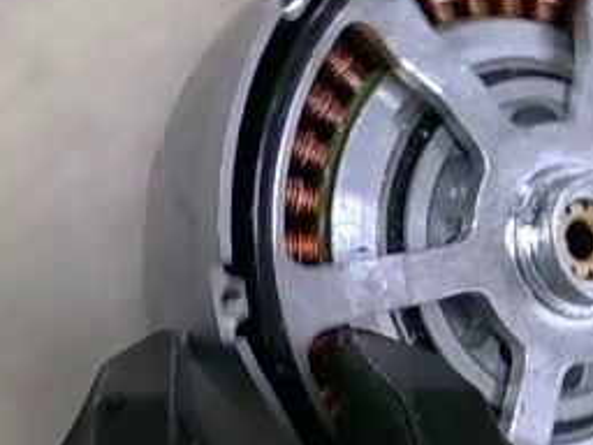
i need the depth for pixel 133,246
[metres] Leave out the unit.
0.127

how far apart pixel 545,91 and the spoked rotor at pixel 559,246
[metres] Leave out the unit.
0.022

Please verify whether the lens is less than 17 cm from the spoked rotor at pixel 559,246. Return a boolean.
True

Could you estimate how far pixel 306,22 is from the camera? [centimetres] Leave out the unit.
11.3

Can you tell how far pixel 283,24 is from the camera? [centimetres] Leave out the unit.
11.3

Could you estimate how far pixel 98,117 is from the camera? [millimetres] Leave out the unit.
127

